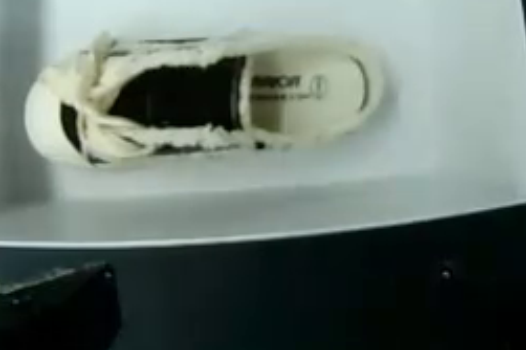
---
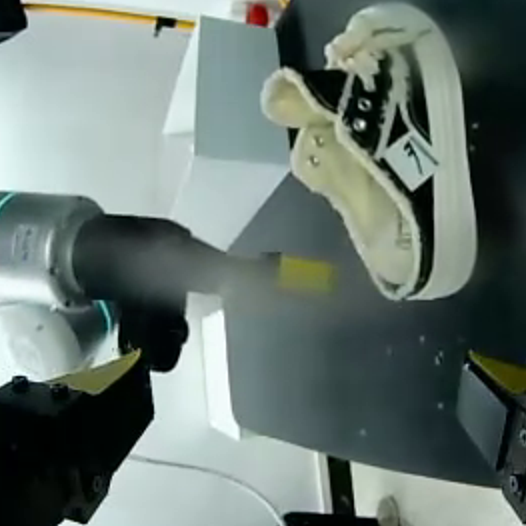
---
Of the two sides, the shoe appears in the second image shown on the right.
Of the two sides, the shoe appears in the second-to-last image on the left.
